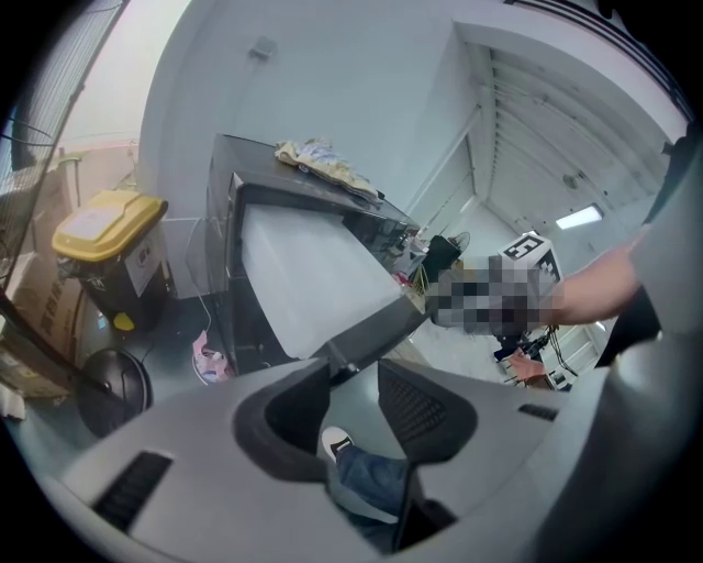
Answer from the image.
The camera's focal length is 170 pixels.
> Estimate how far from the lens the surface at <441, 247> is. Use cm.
253.6
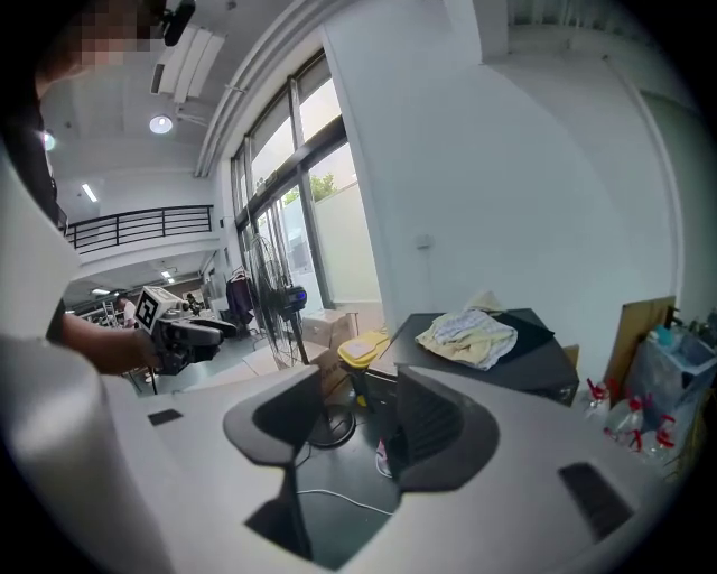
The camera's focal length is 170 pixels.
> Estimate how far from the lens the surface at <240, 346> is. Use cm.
295.0
